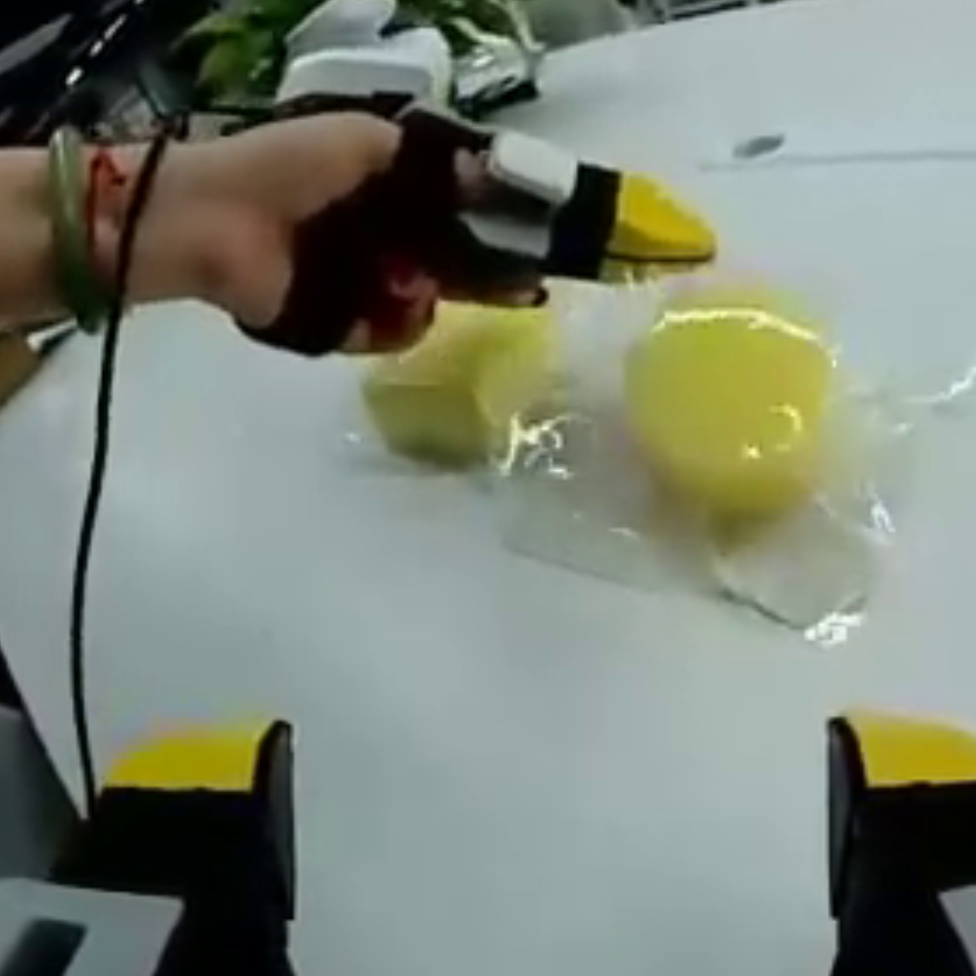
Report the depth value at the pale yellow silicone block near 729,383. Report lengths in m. ~0.260 m
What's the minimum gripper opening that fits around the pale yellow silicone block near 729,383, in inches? ~3.0 in
